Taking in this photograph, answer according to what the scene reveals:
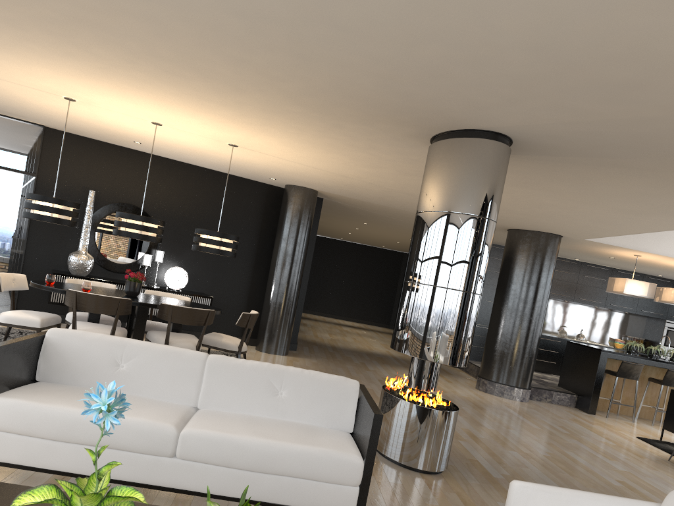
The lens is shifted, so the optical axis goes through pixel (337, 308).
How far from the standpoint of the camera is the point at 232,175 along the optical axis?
9413mm

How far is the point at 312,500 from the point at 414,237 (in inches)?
103

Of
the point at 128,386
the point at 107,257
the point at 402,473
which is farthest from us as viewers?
the point at 107,257

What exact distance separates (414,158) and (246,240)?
4.45 metres

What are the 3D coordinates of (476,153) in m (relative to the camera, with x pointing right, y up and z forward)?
(1.08, 1.20, 4.50)

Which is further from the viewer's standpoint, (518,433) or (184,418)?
(518,433)

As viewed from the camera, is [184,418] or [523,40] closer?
[523,40]

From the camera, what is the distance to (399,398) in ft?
15.7

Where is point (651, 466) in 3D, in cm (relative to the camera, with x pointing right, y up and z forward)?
(350, -175, 647)

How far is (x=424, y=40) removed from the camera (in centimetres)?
311

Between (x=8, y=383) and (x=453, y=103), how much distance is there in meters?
3.27

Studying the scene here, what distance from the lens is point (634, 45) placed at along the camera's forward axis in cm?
274

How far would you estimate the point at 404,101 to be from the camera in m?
4.18

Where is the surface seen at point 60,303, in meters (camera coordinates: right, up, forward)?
(-3.81, 0.07, 7.99)

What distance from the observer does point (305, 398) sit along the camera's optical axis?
3.57 metres

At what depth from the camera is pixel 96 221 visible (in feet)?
28.2

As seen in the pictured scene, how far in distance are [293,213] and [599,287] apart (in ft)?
23.7

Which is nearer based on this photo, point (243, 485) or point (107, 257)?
point (243, 485)

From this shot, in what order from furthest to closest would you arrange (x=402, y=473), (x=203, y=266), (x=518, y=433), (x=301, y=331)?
1. (x=301, y=331)
2. (x=203, y=266)
3. (x=518, y=433)
4. (x=402, y=473)

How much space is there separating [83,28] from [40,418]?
265 cm

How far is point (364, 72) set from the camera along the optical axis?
3738 millimetres

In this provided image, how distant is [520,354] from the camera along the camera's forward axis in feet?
30.7

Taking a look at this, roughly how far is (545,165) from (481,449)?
278 cm
